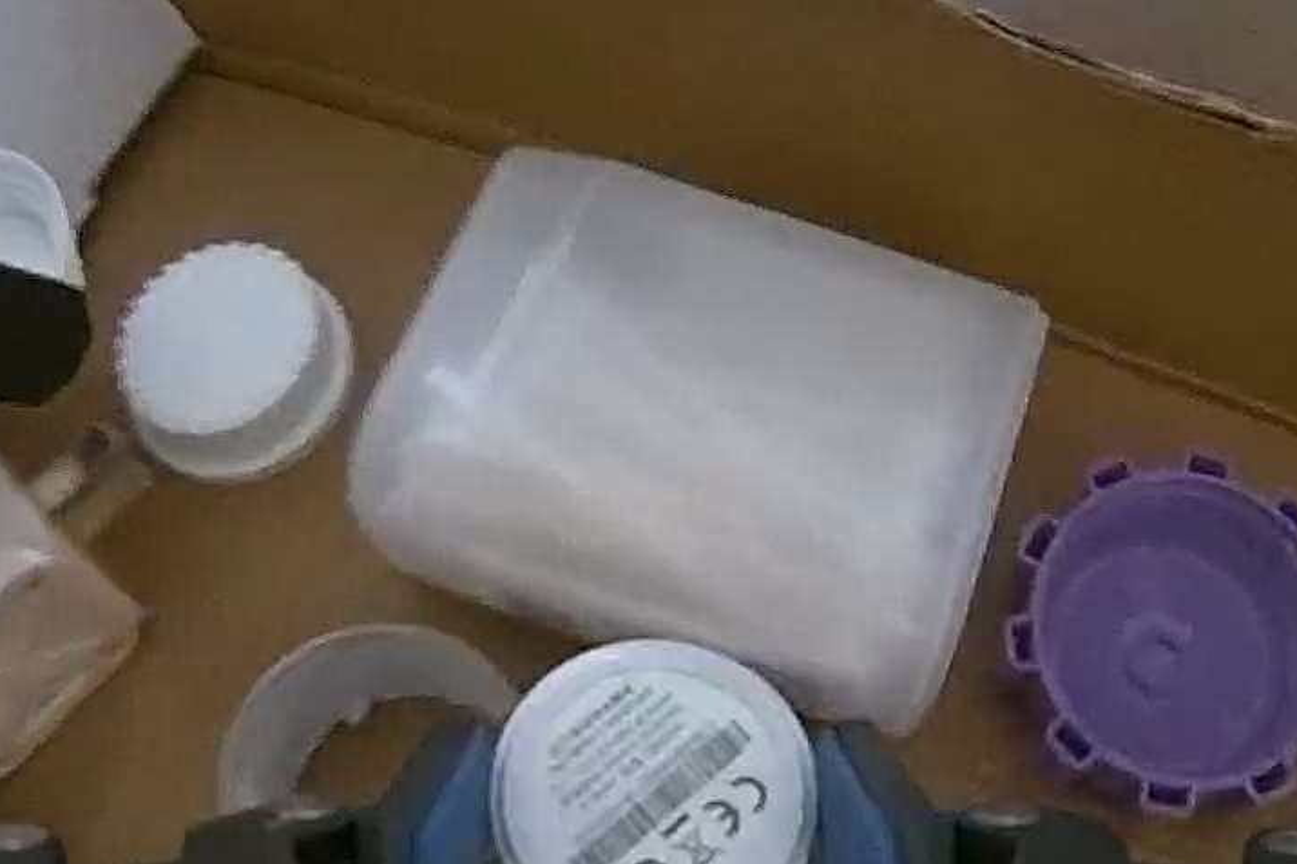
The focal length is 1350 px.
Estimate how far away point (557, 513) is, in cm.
17.4
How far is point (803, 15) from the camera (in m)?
0.18
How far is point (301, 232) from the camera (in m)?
0.24
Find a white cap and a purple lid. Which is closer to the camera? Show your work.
White cap: pixel (230, 350), depth ≈ 21.3 cm
Purple lid: pixel (1187, 620), depth ≈ 18.0 cm
Depths: 18.0 < 21.3
Closer to the camera: purple lid
